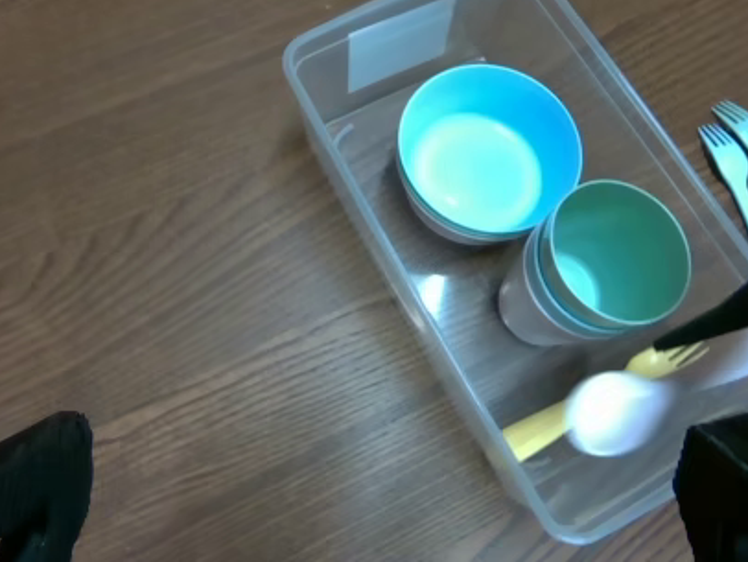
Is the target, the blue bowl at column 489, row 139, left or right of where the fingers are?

right

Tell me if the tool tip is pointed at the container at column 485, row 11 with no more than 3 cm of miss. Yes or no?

no

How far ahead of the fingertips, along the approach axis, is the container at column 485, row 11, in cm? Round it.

38 cm

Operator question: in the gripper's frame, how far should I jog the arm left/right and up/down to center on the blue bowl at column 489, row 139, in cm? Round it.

right: 7 cm; down: 6 cm

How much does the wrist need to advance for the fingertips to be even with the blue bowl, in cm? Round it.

35 cm

